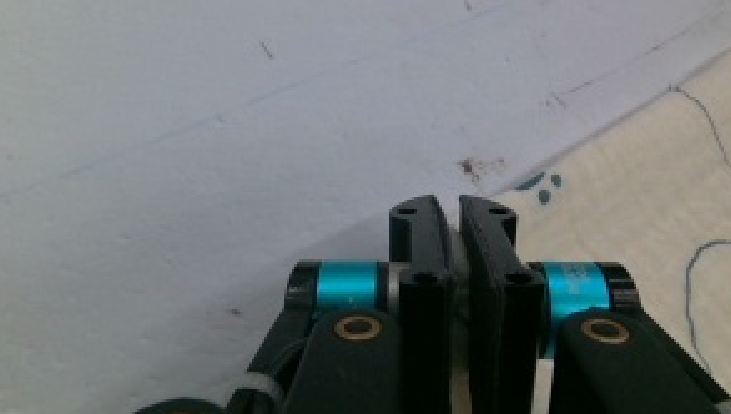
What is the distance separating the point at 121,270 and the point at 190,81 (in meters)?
0.05

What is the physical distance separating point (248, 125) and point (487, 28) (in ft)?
0.27

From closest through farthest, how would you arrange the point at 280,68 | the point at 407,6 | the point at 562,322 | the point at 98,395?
the point at 562,322, the point at 98,395, the point at 280,68, the point at 407,6

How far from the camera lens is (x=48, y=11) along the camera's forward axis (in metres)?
0.12

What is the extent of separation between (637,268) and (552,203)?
2.4 cm

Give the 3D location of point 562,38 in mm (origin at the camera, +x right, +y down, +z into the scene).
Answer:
(63, -54, 169)

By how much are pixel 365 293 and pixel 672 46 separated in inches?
6.48

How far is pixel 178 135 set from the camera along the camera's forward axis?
0.12m

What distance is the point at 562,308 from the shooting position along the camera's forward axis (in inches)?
3.06

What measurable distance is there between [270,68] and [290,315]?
74 millimetres

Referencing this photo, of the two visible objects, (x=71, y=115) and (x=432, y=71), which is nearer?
(x=71, y=115)

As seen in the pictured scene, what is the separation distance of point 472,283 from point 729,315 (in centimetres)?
7.4

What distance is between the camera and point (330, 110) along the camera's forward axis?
0.13 m

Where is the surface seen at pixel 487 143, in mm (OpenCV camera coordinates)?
(32, -17, 140)

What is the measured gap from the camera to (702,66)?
7.20 inches

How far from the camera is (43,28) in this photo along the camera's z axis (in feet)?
0.40

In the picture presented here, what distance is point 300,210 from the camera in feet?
0.38

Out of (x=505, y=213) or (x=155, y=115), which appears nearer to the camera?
(x=505, y=213)

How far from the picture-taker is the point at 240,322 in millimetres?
102

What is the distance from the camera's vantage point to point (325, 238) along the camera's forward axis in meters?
0.12

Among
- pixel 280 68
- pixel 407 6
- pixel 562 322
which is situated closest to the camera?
pixel 562 322

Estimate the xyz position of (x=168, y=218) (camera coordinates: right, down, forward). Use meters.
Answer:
(-0.039, 0.002, 0.108)
